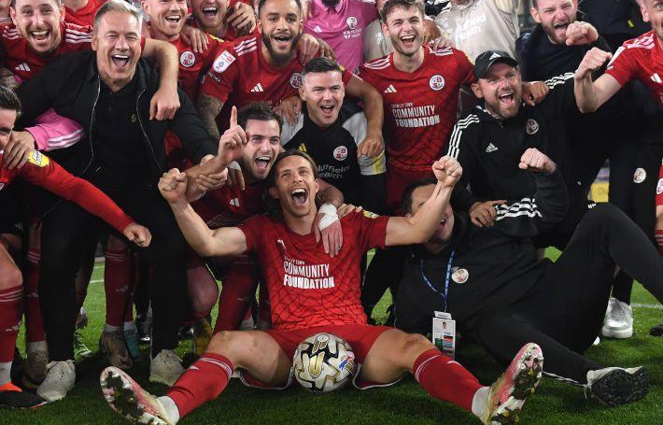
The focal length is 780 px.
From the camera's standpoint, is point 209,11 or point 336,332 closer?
point 336,332

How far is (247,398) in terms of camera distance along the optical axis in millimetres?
4015

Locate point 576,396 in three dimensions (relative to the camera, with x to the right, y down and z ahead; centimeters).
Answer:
(117, 87, 373)

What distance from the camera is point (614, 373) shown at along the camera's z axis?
10.9 feet

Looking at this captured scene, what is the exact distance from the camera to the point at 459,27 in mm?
6031

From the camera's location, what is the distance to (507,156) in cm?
486

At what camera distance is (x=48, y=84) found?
169 inches

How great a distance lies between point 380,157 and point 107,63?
5.46 ft

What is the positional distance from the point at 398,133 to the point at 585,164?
1478mm

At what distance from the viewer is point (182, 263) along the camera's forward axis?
443 centimetres

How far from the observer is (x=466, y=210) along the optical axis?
4473 millimetres

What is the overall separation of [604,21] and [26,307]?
4377 millimetres

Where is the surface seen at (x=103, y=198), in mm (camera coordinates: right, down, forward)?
(-1223, -76, 4204)

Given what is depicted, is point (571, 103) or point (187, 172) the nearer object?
point (187, 172)

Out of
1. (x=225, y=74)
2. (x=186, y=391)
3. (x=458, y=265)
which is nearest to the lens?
(x=186, y=391)

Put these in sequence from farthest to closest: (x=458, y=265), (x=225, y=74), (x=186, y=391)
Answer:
(x=225, y=74), (x=458, y=265), (x=186, y=391)

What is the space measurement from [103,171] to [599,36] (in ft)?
11.3

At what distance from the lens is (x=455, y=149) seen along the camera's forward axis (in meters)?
4.78

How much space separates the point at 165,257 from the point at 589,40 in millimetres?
2953

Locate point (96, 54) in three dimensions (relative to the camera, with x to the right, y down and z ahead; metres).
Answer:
(-1.32, -0.89, 4.36)

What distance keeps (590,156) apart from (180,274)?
3.04 m

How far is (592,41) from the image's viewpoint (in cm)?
495
